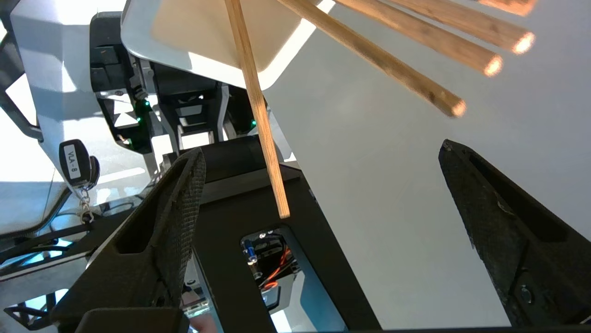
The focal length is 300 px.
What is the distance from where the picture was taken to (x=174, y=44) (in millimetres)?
127

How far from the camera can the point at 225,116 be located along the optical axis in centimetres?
73.5

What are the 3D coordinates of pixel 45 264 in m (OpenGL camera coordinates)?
(-0.238, -0.090, -0.284)

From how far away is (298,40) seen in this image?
152mm

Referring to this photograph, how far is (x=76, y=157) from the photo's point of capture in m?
0.346

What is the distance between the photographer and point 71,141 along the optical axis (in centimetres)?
34.9

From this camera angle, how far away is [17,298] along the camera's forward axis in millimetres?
292

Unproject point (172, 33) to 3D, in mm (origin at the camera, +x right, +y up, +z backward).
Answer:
(-50, 57, -124)

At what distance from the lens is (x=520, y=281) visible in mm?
76

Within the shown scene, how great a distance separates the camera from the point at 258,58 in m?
0.157

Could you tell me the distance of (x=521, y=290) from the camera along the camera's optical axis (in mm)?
76

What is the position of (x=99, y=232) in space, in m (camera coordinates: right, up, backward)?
(-0.208, -0.066, -0.318)
